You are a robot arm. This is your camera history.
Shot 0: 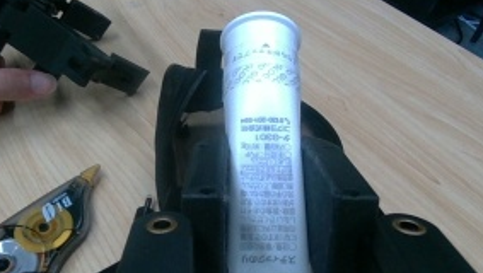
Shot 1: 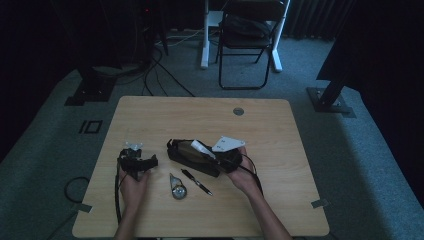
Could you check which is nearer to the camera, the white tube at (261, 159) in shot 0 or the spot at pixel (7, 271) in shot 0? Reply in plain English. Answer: The white tube at (261, 159) in shot 0.
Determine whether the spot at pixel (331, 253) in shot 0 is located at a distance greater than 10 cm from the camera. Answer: nope
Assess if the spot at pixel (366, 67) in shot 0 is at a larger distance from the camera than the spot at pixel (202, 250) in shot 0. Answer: yep
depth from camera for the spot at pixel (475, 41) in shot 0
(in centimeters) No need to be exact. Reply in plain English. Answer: Estimated at 150 cm.
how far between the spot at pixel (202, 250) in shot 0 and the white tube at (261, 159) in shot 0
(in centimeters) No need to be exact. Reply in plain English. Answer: Roughly 3 cm in a straight line.
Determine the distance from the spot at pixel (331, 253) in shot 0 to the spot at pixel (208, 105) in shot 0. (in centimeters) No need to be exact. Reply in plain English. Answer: Somewhere around 20 cm.
